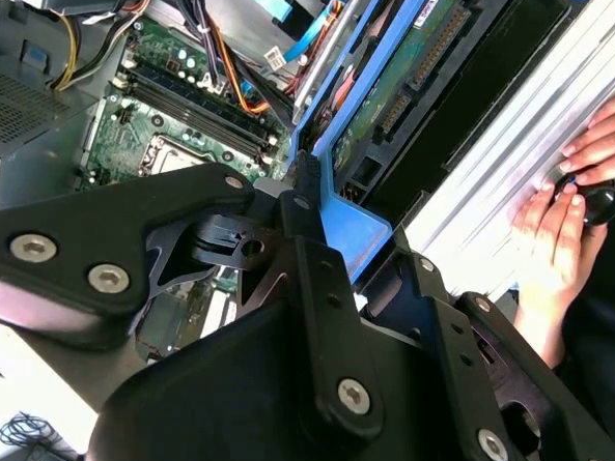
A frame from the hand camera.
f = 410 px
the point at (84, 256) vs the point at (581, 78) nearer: The point at (84, 256)
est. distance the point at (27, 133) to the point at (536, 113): 45.9 cm
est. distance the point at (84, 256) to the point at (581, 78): 47.3 cm
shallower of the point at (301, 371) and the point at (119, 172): The point at (301, 371)
